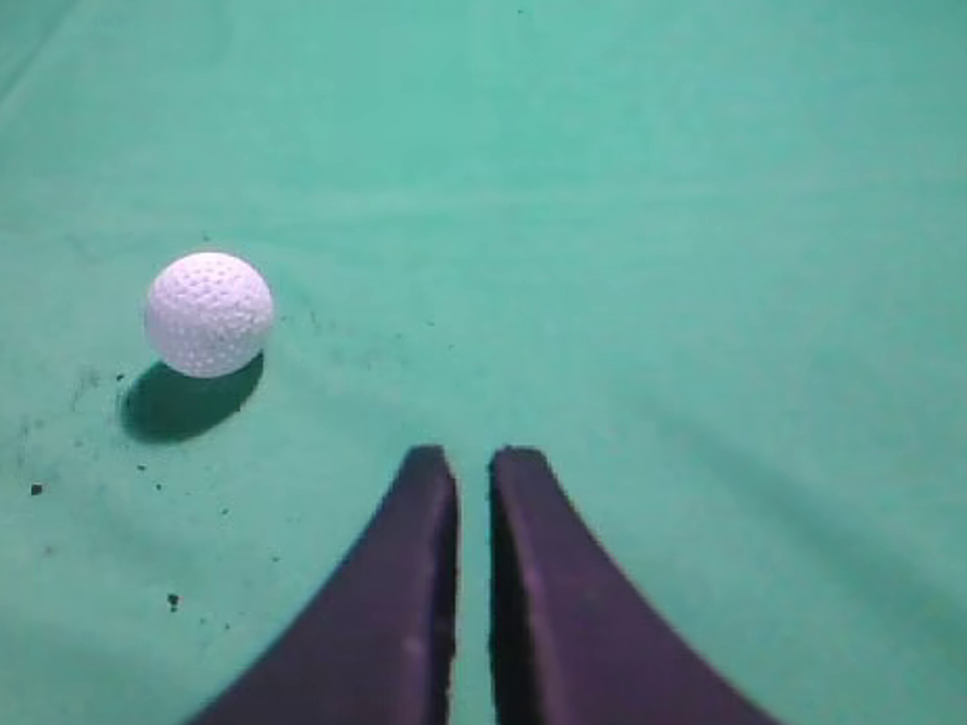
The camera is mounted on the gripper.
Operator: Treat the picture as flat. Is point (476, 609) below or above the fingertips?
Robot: Below.
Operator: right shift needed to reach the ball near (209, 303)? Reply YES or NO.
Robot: NO.
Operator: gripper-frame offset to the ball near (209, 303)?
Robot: Left 2.8 inches, down 2.9 inches, forward 6.7 inches.
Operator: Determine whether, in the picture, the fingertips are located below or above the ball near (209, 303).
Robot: Below.
